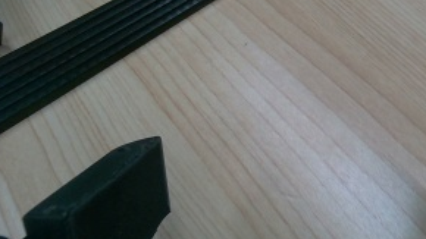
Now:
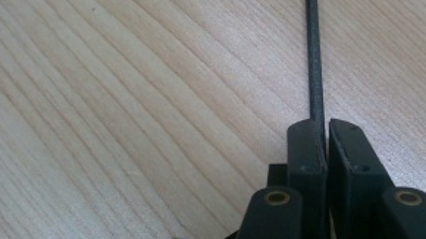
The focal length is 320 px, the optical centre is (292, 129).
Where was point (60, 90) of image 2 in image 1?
[217, 112]
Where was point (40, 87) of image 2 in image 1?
[197, 108]
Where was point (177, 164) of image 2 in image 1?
[333, 191]
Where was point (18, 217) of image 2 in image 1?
[177, 229]
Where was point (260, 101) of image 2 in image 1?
[410, 138]
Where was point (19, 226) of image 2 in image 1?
[179, 238]
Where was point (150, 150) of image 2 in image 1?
[306, 175]
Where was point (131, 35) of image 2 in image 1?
[282, 69]
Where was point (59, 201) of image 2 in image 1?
[218, 217]
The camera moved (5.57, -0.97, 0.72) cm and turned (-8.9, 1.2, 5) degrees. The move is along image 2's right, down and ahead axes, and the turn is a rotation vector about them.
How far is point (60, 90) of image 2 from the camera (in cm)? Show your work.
Match in image 1: (217, 112)
Lens distortion: small
Without the rotation = (217, 112) rotated by (8.9, -1.2, -5) degrees = (205, 68)
Disparity in x = 205 - 60 = 145 px
Pixels from centre = 205 - 292 = -87 px
Depth = (focal length * move right - pixels from centre * move ahead) / disparity = (320 * 5.57 - (-87) * 0.72) / 145 = (1782.4 - (-62.64)) / 145 = 1845.04 / 145 = 12.7 cm
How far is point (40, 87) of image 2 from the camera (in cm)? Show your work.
Match in image 1: (197, 108)
Lens distortion: small
Without the rotation = (197, 108) rotated by (8.9, -1.2, -5) degrees = (184, 66)
Disparity in x = 184 - 40 = 144 px
Pixels from centre = 184 - 292 = -108 px
Depth = (focal length * move right - pixels from centre * move ahead) / disparity = (320 * 5.57 - (-108) * 0.72) / 144 = (1782.4 - (-77.76)) / 144 = 1860.16 / 144 = 12.9 cm
